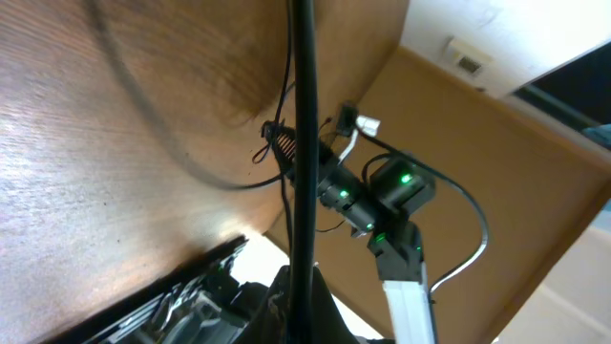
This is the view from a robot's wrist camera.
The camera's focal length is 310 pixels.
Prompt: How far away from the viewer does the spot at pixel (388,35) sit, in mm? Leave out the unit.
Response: 821

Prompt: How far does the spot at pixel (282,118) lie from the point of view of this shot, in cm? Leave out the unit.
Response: 50.0

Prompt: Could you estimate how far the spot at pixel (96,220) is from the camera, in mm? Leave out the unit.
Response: 264

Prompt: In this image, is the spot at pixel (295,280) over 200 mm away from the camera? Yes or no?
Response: no

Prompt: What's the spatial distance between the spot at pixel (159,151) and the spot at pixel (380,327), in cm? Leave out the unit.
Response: 101.9

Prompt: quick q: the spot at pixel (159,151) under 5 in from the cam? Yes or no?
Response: no

